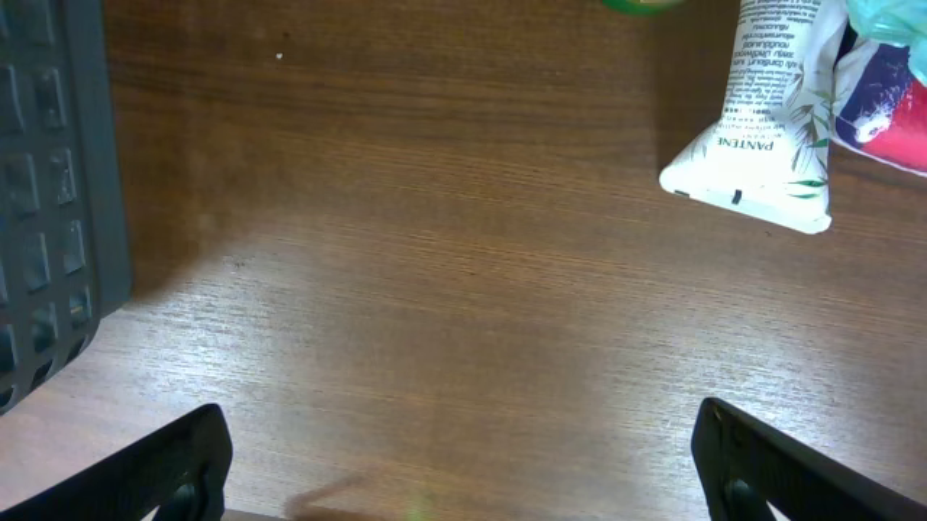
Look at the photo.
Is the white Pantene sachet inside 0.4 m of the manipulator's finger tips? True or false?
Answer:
true
